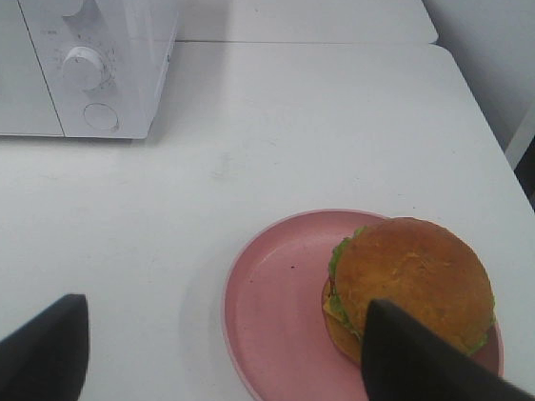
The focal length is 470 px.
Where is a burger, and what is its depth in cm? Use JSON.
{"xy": [411, 282], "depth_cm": 29.1}
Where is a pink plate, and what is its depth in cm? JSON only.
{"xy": [273, 310], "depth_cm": 39.3}
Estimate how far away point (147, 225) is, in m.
0.47
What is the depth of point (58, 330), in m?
0.09
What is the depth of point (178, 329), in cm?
39.0
